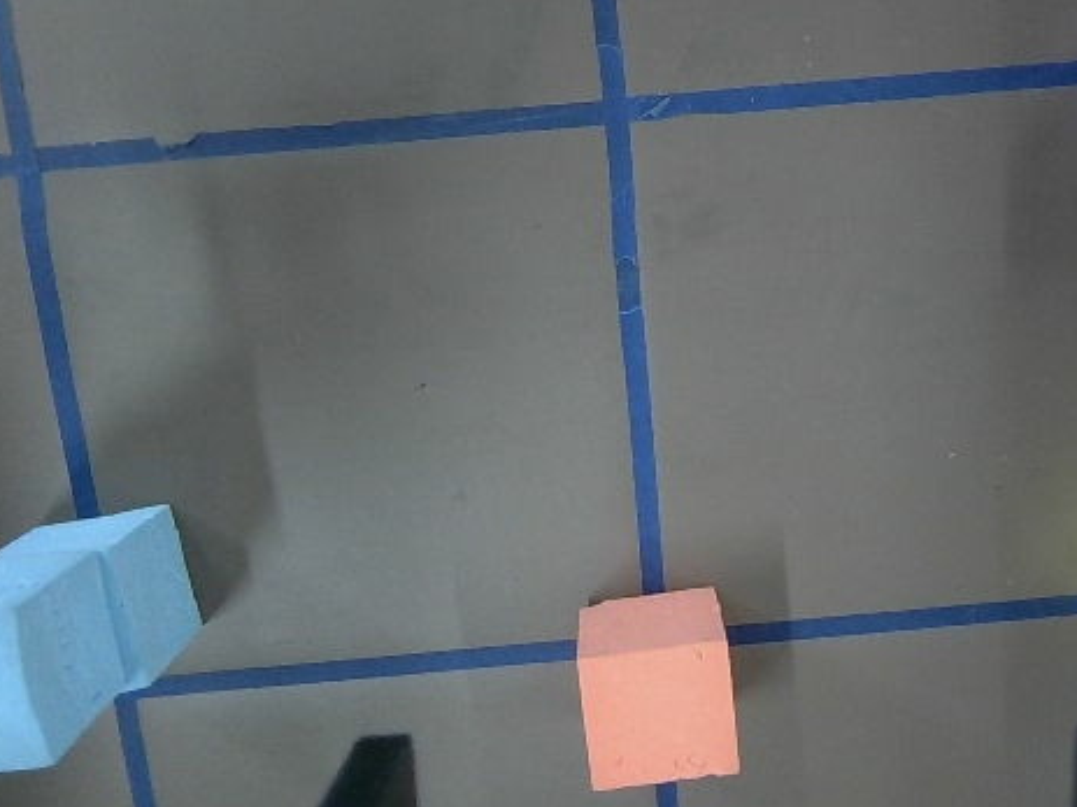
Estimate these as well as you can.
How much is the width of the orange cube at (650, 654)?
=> 6.0 centimetres
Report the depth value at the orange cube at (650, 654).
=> 43.4 centimetres
